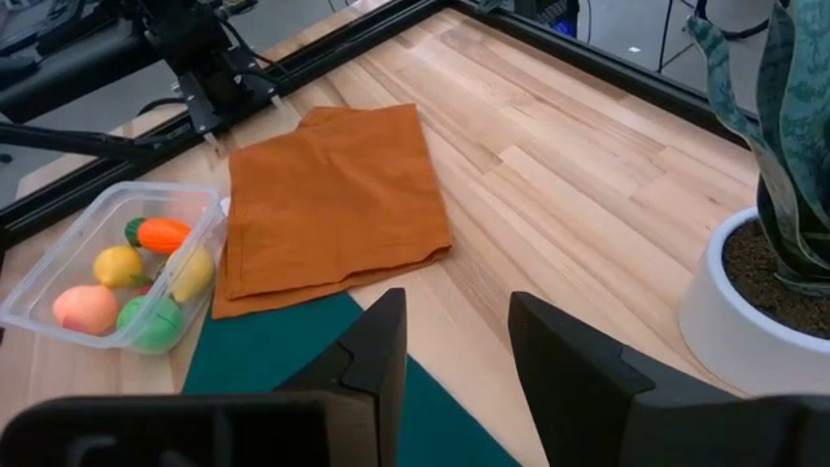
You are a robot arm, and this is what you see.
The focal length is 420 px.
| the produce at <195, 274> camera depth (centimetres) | 39.4 |
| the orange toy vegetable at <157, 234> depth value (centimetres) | 44.3 |
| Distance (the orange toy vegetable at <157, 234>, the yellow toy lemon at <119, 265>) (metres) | 0.046 |
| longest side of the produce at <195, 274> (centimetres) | 5.1 |
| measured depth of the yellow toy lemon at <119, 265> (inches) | 16.7 |
